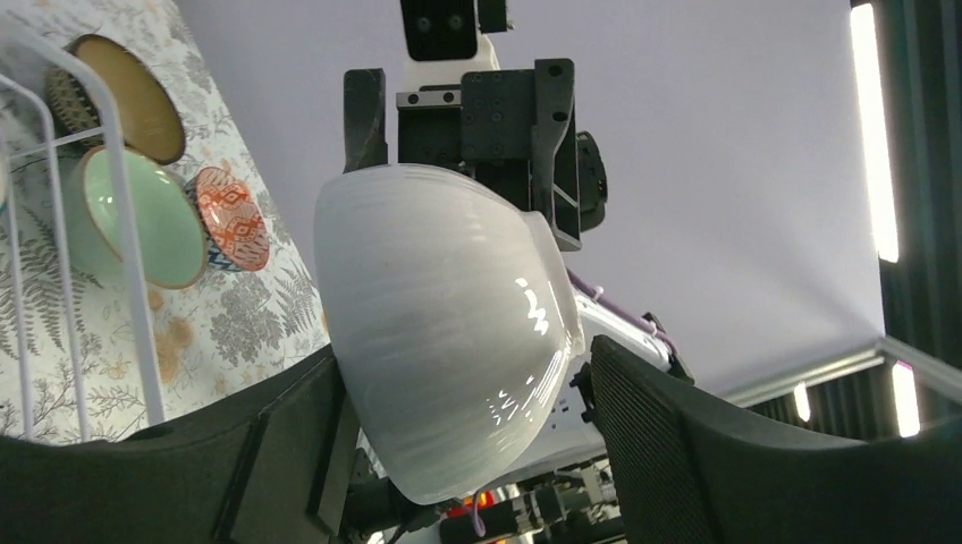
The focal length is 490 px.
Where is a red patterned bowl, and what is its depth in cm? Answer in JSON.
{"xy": [238, 209], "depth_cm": 56.2}
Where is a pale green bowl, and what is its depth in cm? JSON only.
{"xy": [168, 221], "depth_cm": 42.7}
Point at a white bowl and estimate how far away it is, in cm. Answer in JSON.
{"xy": [446, 288], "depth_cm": 11.2}
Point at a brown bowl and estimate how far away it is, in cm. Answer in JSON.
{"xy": [151, 125], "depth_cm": 44.6}
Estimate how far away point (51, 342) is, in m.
0.335
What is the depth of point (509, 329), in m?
0.116
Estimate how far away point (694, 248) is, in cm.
86.8
